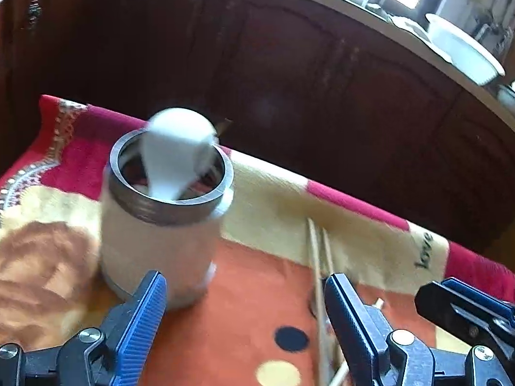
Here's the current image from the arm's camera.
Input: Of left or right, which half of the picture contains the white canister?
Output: left
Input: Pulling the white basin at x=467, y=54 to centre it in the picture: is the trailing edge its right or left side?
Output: right
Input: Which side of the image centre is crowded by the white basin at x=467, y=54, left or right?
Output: right
